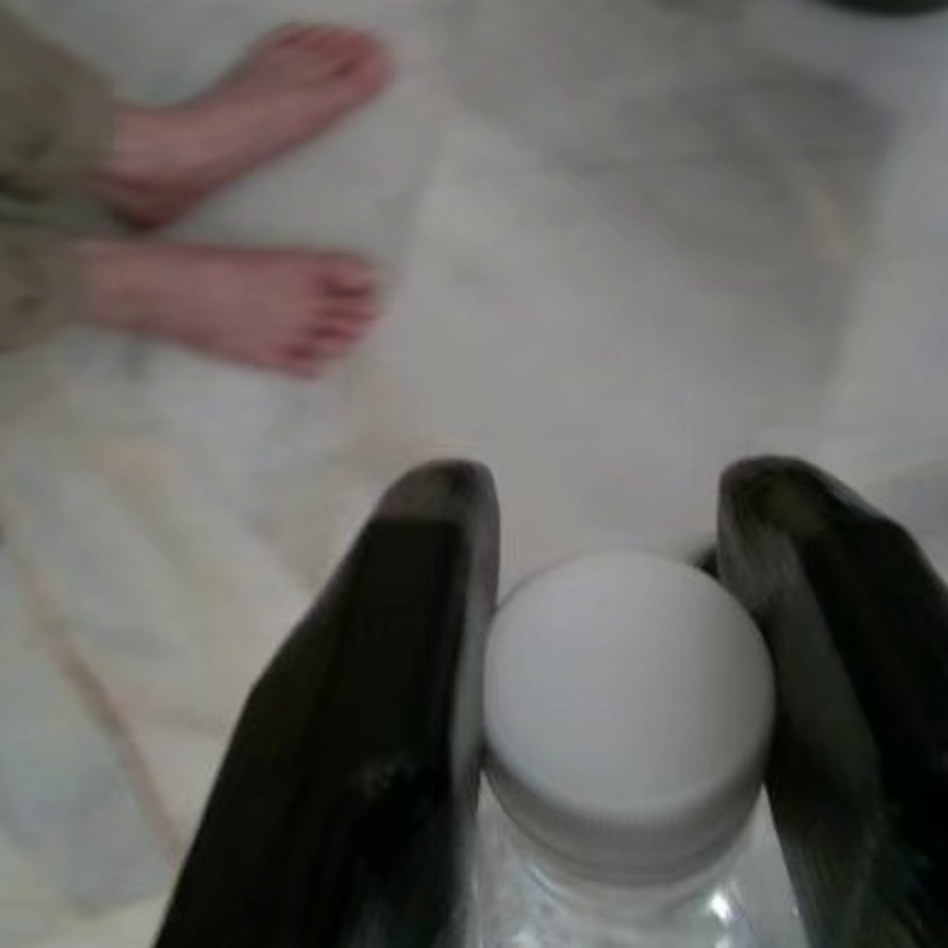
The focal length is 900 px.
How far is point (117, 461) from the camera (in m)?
0.74
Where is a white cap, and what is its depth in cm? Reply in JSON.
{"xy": [630, 676], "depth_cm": 7.9}
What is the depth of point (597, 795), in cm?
7.2
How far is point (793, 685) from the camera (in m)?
0.07
